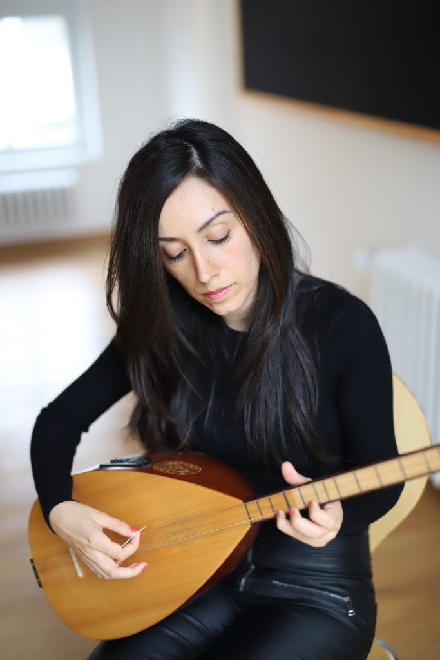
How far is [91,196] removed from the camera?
5.30 m

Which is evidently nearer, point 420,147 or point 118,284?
point 118,284

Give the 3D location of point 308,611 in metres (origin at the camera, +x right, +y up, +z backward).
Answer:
(0.13, -0.42, -1.06)

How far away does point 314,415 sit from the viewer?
1.14 m

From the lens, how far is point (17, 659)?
164 centimetres

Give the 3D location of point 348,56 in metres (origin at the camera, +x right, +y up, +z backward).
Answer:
(0.44, 0.94, -2.46)

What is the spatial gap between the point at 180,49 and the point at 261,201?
397 centimetres

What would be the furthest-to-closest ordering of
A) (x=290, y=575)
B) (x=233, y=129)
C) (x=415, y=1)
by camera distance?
(x=233, y=129), (x=415, y=1), (x=290, y=575)

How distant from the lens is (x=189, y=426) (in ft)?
4.09

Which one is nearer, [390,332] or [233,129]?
[390,332]

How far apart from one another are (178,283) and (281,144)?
7.41 ft

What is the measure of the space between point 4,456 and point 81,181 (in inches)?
124

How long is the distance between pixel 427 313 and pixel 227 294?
1044 millimetres

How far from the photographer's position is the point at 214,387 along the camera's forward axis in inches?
48.6

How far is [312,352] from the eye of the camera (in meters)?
1.13

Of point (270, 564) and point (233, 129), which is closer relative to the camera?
point (270, 564)

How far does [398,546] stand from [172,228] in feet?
4.19

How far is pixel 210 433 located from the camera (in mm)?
1232

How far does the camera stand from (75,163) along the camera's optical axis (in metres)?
5.24

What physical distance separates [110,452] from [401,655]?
4.10 feet

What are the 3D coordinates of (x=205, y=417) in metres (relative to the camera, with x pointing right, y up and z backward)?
(-0.02, -0.15, -1.24)

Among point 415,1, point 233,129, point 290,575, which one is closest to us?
point 290,575

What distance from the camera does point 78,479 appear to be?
126 cm
